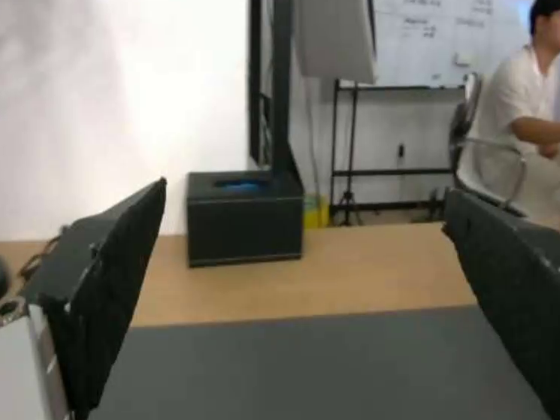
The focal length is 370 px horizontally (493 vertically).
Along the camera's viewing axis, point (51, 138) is 25.3in out.
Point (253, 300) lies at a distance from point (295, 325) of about 3.0in.
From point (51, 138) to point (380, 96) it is 109.6in.
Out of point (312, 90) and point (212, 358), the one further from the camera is point (312, 90).
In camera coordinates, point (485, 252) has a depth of 4.3in.
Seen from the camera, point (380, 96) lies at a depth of 120.3in.
